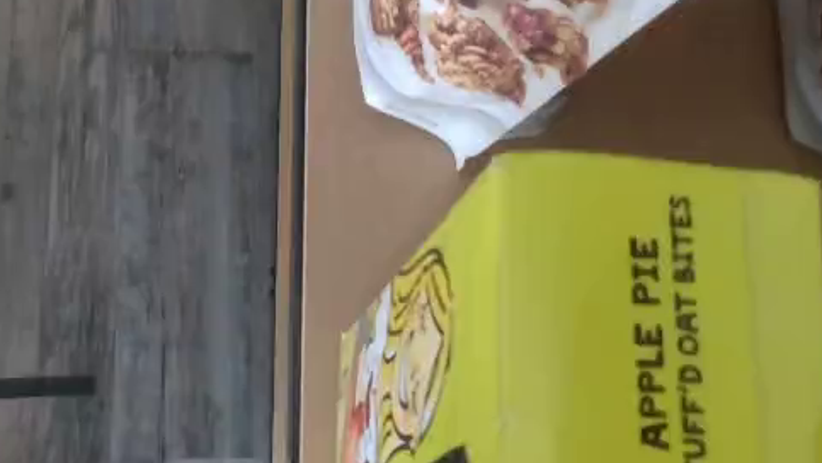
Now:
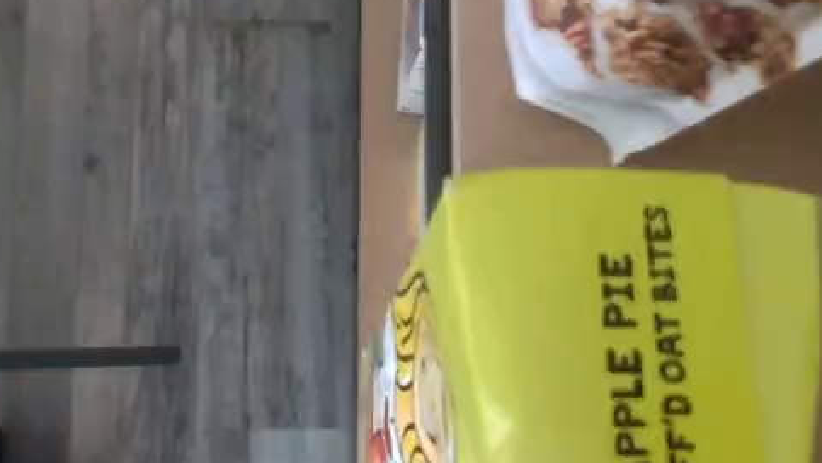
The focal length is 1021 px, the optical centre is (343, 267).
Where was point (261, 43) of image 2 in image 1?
[183, 73]
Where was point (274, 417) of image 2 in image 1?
[191, 447]
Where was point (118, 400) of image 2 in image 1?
[30, 433]
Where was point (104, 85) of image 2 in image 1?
[23, 114]
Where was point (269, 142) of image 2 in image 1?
[190, 172]
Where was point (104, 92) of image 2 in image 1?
[23, 121]
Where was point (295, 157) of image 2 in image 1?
[215, 187]
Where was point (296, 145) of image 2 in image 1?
[217, 175]
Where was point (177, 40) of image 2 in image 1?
[98, 70]
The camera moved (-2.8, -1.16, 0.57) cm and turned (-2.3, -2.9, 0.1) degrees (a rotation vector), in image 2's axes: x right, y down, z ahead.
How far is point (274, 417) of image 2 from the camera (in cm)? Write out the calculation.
Same point in image 1: (191, 447)
Lens distortion: small
Without the rotation = (191, 447) rotated by (2.3, 2.9, -0.1) degrees = (245, 404)
Disparity in x = 245 - 274 = -29 px
Pixels from centre = 245 - 343 = -98 px
Depth = (focal length × move right - pixels from centre × move ahead) / disparity = (1021 × (-2.8) - (-98) × 0.57) / (-29) = (-2858.8 - (-55.86)) / (-29) = -2802.94 / (-29) = 96.7 cm
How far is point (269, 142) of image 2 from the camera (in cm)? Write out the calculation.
Same point in image 1: (190, 172)
Lens distortion: small
Without the rotation = (190, 172) rotated by (2.3, 2.9, -0.1) degrees = (242, 131)
Disparity in x = 242 - 269 = -27 px
Pixels from centre = 242 - 343 = -101 px
Depth = (focal length × move right - pixels from centre × move ahead) / disparity = (1021 × (-2.8) - (-101) × 0.57) / (-27) = (-2858.8 - (-57.57)) / (-27) = -2801.23 / (-27) = 103.7 cm
